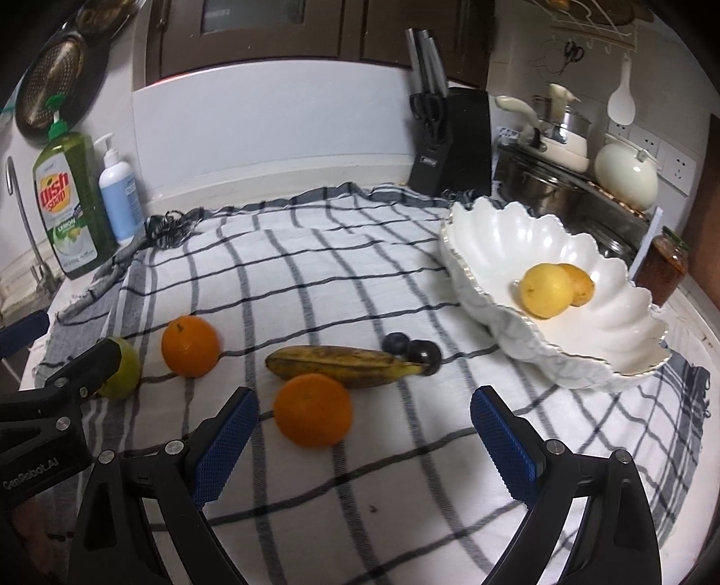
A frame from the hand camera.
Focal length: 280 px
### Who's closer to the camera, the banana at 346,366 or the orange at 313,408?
the orange

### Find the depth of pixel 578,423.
approx. 0.165 metres

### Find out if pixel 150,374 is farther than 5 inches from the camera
yes

